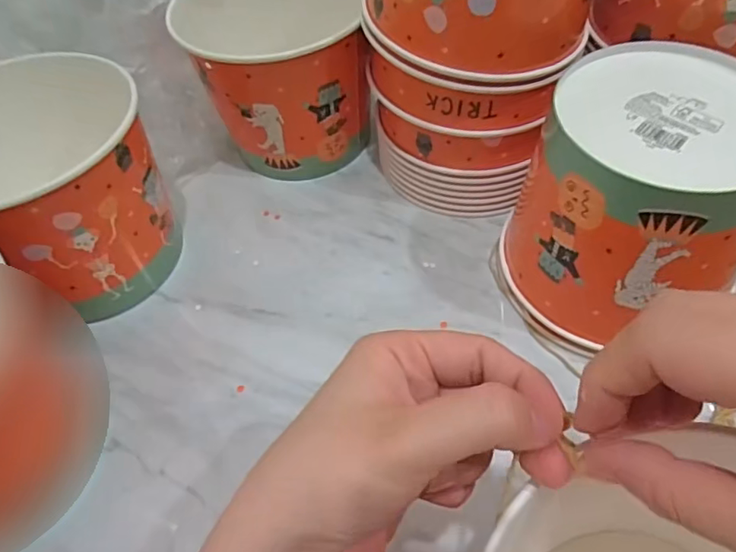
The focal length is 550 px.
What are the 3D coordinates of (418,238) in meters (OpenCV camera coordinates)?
(0.042, -0.031, 0.449)

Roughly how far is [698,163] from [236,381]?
0.31 metres

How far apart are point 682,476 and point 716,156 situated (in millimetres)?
197

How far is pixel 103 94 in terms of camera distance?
45.5 cm

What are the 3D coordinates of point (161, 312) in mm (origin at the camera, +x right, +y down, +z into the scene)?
(-155, 27, 426)

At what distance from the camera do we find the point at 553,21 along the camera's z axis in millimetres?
335

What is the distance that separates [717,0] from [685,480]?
0.31m

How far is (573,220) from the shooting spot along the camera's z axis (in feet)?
1.02

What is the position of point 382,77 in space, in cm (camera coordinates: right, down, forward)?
(1.1, -14.7, 40.5)

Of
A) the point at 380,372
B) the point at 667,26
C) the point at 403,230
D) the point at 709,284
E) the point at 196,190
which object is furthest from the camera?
the point at 196,190

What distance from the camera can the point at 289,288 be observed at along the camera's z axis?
0.43 m

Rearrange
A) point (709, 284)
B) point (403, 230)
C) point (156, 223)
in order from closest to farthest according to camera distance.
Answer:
point (709, 284) < point (156, 223) < point (403, 230)

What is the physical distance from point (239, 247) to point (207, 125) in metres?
0.12

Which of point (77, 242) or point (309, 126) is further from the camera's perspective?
point (309, 126)

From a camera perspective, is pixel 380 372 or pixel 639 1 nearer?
pixel 380 372

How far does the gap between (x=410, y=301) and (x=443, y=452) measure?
239 millimetres

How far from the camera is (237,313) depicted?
421 mm

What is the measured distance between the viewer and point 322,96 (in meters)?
0.43

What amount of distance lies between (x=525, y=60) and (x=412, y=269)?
17.1 centimetres

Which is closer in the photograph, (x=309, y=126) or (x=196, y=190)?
(x=309, y=126)

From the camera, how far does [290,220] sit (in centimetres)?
47.6

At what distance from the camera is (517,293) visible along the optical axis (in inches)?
15.49

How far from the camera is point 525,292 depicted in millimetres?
384
